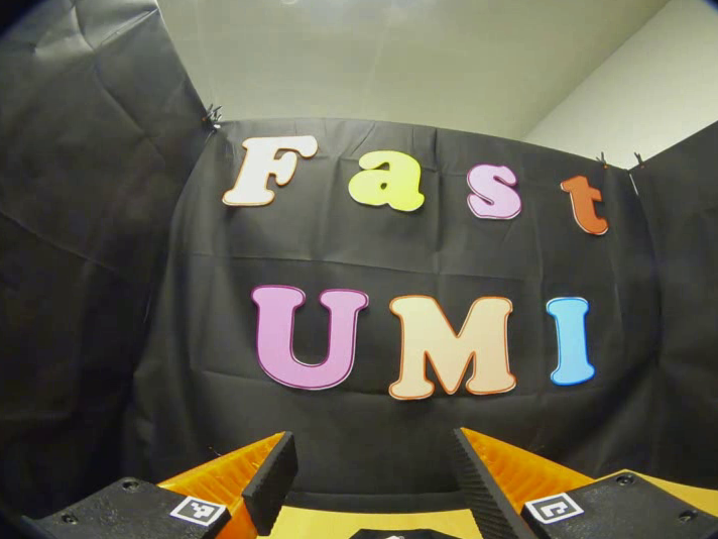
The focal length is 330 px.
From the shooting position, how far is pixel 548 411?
65.2cm

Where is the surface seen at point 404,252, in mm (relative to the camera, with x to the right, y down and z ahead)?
(122, -50, 841)

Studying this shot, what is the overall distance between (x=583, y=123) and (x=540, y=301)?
1.714 metres

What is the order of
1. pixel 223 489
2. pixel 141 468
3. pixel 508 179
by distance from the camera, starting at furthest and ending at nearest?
pixel 508 179, pixel 141 468, pixel 223 489

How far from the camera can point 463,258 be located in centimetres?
82.7

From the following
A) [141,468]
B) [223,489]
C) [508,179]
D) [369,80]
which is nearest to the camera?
[223,489]

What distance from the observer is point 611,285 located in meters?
0.760

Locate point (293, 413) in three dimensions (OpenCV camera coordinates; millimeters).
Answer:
(-165, 402, 707)

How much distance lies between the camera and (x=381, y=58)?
1646 mm

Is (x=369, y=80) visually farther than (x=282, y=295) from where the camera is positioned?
Yes

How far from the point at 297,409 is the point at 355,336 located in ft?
0.838

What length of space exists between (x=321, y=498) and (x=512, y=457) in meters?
0.806

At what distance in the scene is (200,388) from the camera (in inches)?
29.16

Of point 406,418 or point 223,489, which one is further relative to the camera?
point 406,418

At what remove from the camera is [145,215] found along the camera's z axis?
73.1 cm

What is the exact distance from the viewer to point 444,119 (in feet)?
7.110

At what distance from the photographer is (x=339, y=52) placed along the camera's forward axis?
5.351 ft

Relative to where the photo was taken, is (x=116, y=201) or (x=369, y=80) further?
(x=369, y=80)

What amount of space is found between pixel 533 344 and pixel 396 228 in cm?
51.8

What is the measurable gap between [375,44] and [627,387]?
7.543 feet

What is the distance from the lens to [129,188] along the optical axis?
63.1 cm

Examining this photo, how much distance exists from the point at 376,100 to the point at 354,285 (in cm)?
193.2

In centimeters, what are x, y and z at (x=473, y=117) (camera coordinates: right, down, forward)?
(85.7, -132.9, 208.0)
